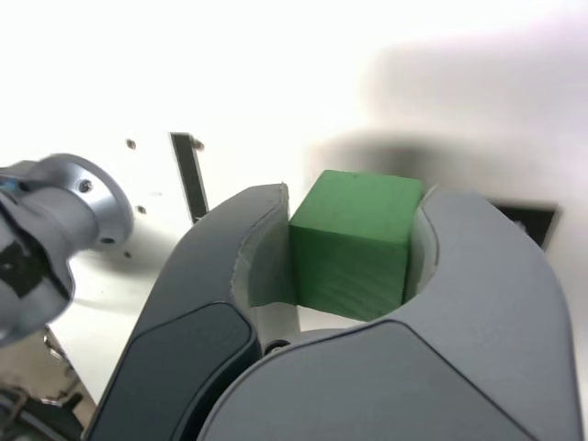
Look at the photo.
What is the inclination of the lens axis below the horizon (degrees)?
54
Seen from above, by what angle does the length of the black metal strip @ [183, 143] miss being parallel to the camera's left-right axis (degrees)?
85
